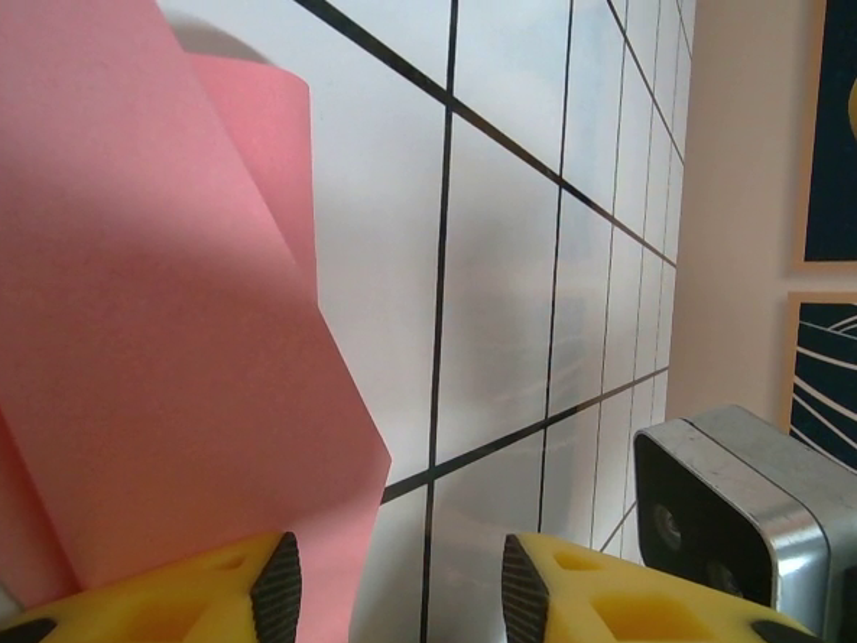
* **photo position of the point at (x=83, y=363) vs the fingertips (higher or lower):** Higher
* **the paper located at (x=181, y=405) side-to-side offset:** Left: 3 centimetres
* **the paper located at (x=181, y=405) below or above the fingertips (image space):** Above
